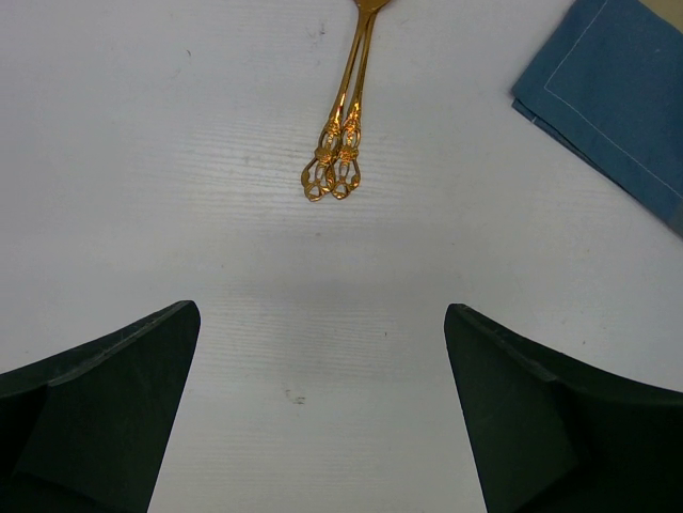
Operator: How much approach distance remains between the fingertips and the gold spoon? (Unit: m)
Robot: 0.178
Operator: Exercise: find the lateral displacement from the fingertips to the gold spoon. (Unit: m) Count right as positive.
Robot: +0.003
